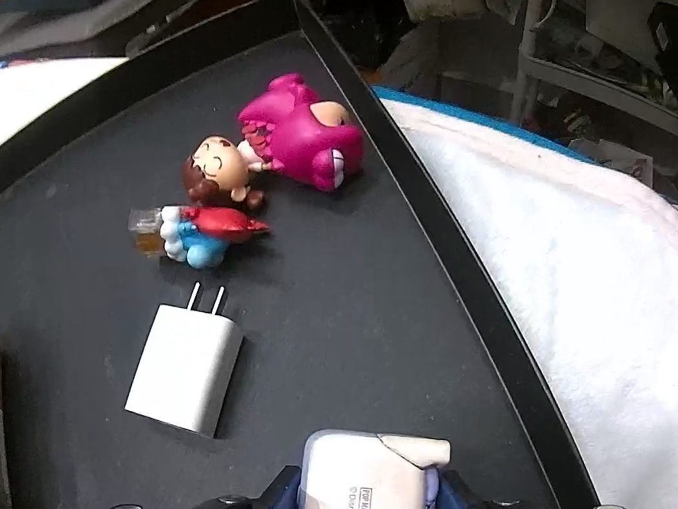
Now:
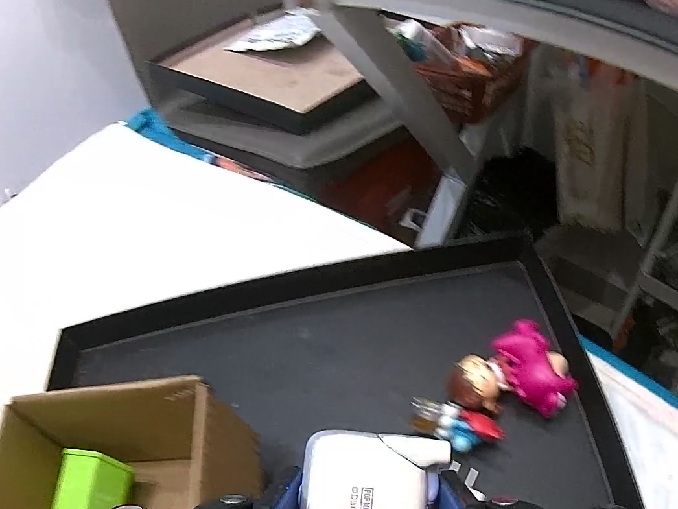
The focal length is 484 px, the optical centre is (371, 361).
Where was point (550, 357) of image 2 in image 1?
[315, 107]
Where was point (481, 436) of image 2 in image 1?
[220, 236]
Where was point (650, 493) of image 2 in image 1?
[523, 274]
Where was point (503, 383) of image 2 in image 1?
[257, 161]
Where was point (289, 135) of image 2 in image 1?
[81, 13]
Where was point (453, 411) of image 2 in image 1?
[175, 212]
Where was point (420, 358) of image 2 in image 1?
[168, 169]
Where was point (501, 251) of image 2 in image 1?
[268, 22]
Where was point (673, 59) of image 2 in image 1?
out of view
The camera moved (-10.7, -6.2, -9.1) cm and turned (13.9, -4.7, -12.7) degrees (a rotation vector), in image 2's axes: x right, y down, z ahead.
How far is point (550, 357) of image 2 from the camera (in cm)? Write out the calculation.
Match in image 1: (315, 107)
Lens distortion: too large to triangulate
Depth ≈ 30.5 cm
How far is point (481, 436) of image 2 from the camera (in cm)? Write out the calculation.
Match in image 1: (220, 236)
Lens distortion: too large to triangulate
Depth ≈ 29.1 cm
